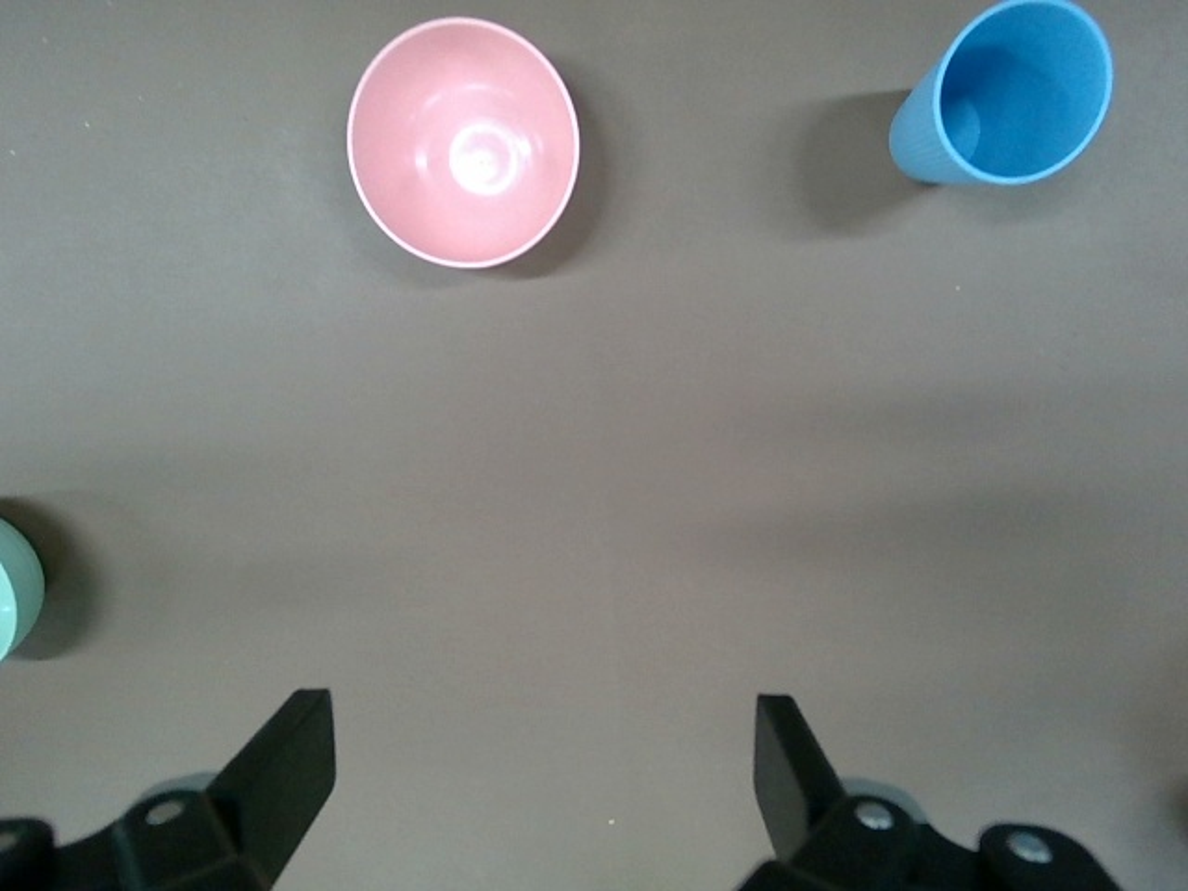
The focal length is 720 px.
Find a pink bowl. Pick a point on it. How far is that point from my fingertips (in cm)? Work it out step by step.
Where the fingertips would meet: pixel (551, 709), depth ≈ 16.4 cm
Pink bowl: pixel (464, 121), depth ≈ 44.7 cm
Forward = object depth - fingertip depth = 44.7 - 16.4 = 28.3 cm
Right of the fingertips ≈ -7.3 cm
Down from the fingertips ≈ -26.4 cm
Distance = √(forward² + right² + down²) = √(28.3² + (-7.3)² + (-26.4)²) = 39.4 cm
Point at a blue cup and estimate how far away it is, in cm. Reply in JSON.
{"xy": [1012, 103], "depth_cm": 40.4}
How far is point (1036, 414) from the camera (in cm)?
47.9
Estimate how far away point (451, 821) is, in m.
0.580
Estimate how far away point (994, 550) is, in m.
0.501
